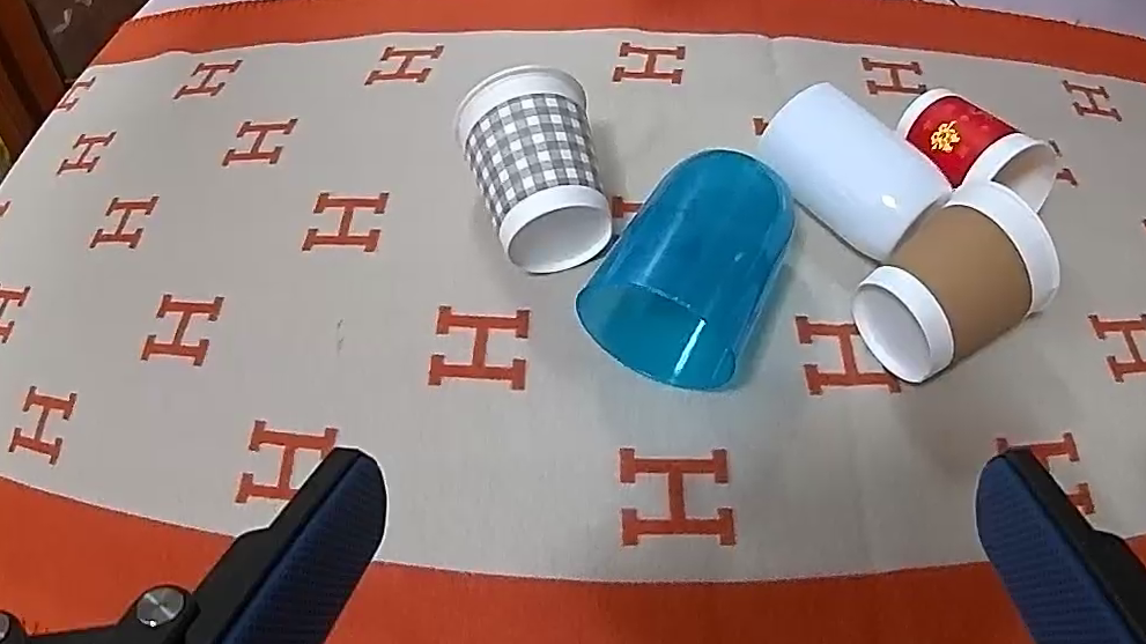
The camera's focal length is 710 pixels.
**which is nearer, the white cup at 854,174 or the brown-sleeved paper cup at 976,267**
Comparing how far the white cup at 854,174 and the brown-sleeved paper cup at 976,267 are from the camera, the nearer is the brown-sleeved paper cup.

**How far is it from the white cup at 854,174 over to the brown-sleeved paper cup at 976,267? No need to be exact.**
The 3D distance between the white cup at 854,174 and the brown-sleeved paper cup at 976,267 comes to 0.08 metres.

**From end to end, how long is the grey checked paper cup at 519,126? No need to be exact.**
Taking its longest dimension, the grey checked paper cup at 519,126 measures about 0.10 metres.

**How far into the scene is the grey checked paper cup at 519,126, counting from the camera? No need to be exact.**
The grey checked paper cup at 519,126 appears at a camera distance of 0.33 metres.

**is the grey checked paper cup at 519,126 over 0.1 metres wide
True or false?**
false

